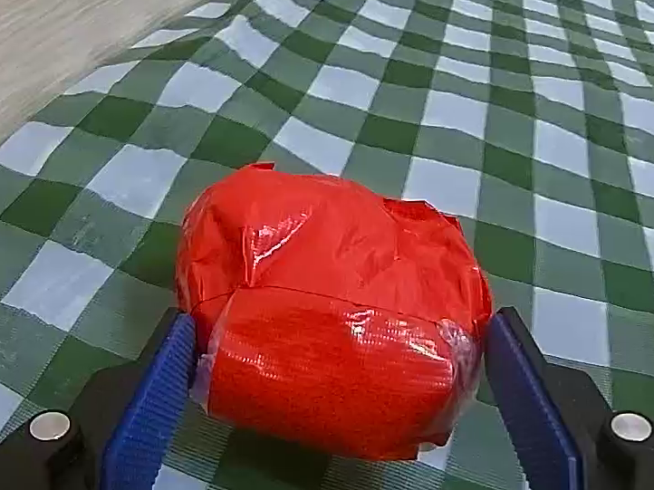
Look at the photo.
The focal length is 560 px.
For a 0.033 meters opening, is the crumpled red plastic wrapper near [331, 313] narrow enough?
no
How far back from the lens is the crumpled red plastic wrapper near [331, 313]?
107 millimeters.
